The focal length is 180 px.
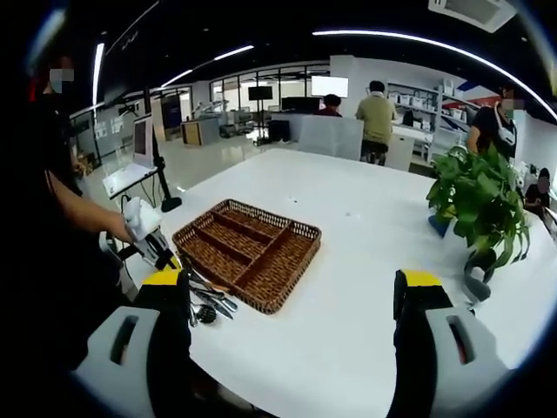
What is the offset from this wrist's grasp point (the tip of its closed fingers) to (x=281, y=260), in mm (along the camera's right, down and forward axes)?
(-28, 115, 321)

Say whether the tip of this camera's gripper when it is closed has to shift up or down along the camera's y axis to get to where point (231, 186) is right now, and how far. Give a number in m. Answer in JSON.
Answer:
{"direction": "up", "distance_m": 0.090}

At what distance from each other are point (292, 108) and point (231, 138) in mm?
2120

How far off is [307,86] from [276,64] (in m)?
1.350

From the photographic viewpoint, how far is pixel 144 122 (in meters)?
0.611

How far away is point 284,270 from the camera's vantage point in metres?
0.422

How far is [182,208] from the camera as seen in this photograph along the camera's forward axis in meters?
0.666

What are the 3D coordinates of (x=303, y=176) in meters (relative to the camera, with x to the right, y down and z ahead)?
(0.081, -0.093, 0.965)

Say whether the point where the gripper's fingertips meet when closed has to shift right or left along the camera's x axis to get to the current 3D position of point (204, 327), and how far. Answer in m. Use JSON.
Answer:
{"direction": "left", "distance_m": 0.177}

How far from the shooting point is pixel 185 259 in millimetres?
409

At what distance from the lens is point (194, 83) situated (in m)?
5.084

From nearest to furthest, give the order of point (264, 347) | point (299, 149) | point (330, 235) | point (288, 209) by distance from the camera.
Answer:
point (264, 347)
point (330, 235)
point (288, 209)
point (299, 149)

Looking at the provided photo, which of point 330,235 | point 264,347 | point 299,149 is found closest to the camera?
point 264,347

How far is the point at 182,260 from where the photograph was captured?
407 millimetres

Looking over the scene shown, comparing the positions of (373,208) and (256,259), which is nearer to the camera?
(256,259)

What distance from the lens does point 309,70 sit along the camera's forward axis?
15.625 ft

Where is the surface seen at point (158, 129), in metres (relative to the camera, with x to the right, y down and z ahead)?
(-4.255, -2.129, 4.703)

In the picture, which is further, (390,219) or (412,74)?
(412,74)

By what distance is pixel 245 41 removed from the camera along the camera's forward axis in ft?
10.699

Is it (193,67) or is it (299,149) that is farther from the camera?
(193,67)

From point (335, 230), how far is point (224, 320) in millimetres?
422

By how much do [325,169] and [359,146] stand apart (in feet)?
1.143

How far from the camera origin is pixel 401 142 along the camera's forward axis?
7.816ft

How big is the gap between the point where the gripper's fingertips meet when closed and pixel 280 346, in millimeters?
254

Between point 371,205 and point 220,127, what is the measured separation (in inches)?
207.81

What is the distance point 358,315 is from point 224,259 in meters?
0.352

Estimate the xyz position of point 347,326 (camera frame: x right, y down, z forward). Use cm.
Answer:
(11.8, 26.4, 28.0)
